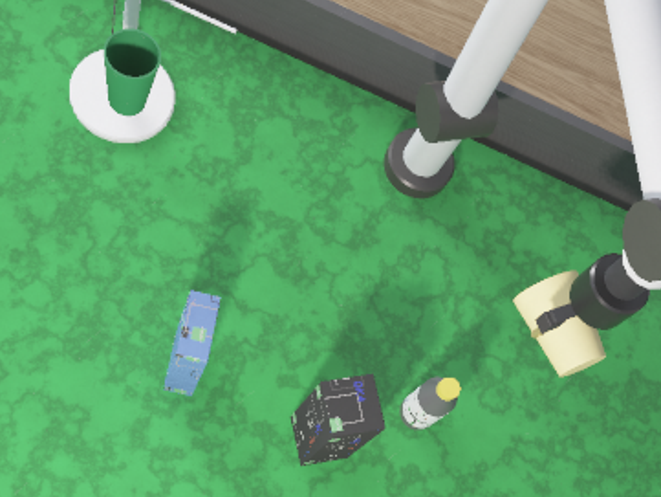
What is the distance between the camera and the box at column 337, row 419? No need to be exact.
1.3 m
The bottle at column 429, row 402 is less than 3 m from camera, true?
yep
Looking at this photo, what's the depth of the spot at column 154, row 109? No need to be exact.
1.6 m
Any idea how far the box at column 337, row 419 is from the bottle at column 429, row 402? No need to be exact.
0.2 m
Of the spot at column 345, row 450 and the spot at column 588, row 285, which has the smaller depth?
the spot at column 588, row 285
